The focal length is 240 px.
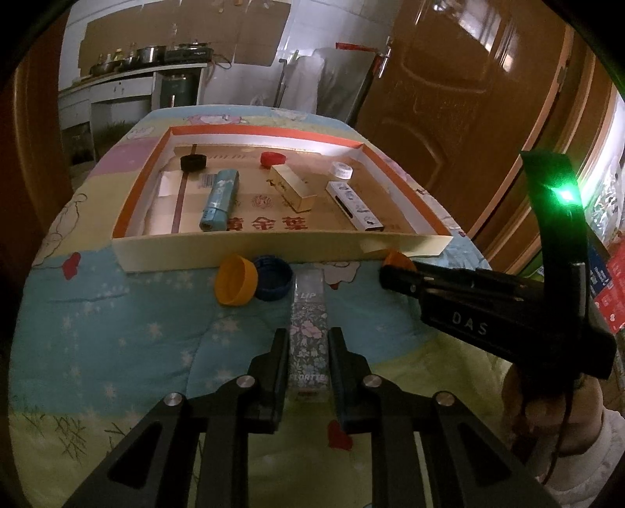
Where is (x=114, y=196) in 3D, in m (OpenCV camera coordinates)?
(-0.195, -0.077, 0.171)

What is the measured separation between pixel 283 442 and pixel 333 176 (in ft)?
0.918

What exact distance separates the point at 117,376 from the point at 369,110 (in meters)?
1.233

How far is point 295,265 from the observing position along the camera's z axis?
0.173 m

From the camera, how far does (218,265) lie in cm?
15.5

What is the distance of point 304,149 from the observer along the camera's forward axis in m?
0.323

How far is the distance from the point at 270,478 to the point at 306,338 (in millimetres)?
76

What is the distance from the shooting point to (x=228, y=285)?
5.54 inches

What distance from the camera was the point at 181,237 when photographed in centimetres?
12.5

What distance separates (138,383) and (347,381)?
107 millimetres

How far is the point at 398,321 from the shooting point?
0.169 meters

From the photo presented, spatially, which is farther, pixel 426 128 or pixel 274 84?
pixel 274 84

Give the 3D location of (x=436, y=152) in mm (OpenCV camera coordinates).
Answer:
(398, -381, 614)

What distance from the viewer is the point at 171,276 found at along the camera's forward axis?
0.464 ft

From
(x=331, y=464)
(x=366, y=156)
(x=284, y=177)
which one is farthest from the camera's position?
(x=366, y=156)

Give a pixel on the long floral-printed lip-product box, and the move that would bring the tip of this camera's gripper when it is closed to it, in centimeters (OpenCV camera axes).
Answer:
(309, 313), offset (0.0, -1.4, -0.6)

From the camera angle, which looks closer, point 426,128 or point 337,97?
point 426,128

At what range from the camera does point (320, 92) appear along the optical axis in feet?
4.628
